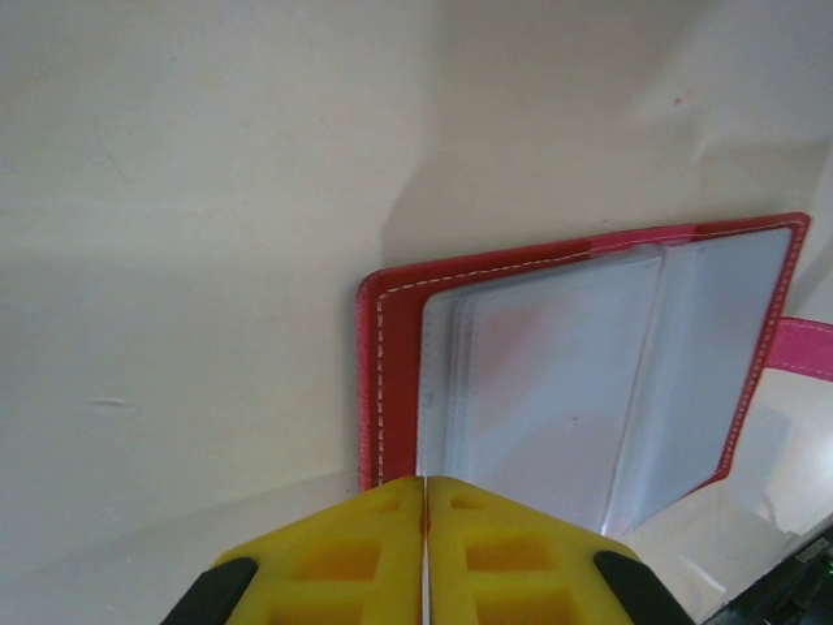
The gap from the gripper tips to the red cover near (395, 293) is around 3.9 centimetres.
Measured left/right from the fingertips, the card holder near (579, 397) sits 3.8 centimetres right.
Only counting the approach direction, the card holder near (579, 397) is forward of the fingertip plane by 3.6 centimetres.
